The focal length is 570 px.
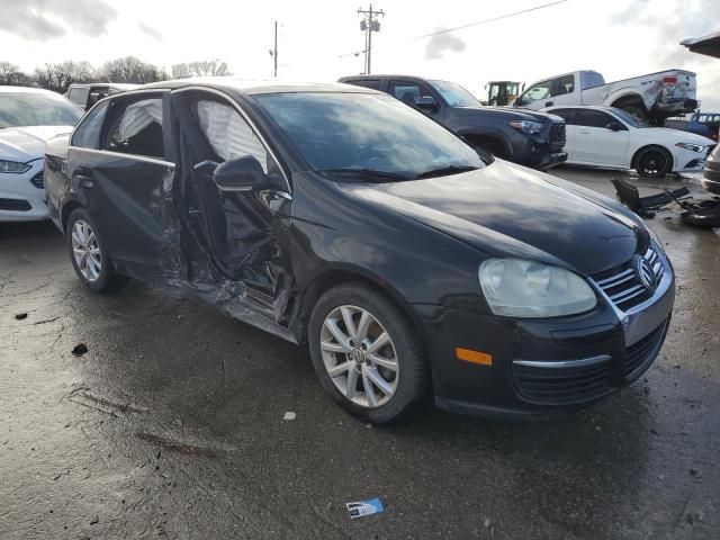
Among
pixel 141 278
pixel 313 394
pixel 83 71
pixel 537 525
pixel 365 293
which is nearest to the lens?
pixel 537 525

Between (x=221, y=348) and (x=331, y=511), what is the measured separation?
66.7 inches

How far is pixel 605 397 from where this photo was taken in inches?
96.3

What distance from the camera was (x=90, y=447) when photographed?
270 centimetres

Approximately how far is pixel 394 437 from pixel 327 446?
1.05 feet

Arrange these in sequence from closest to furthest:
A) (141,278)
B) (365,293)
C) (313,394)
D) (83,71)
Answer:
(365,293)
(313,394)
(141,278)
(83,71)

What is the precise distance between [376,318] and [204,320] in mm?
1976

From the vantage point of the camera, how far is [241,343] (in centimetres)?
375

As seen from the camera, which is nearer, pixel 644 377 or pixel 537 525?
pixel 537 525

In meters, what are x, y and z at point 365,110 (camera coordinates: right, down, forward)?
(0.03, -1.03, 3.67)

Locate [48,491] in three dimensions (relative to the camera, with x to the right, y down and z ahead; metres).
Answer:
(-1.32, 0.94, 2.41)

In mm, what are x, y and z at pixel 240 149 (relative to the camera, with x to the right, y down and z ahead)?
(-717, -723, 3404)

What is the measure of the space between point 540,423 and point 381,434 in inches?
31.7

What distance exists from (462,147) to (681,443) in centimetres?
223

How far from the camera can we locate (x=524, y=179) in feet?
11.3

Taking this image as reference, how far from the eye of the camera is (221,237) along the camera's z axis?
11.8ft

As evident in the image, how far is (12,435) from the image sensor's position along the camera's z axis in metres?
2.80

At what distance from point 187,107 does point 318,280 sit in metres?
1.60

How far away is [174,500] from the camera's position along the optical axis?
92.3 inches

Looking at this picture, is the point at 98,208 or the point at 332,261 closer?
the point at 332,261

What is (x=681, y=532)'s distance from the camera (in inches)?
83.0

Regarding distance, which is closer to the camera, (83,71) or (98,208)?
(98,208)

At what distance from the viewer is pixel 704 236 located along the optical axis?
6.64 metres
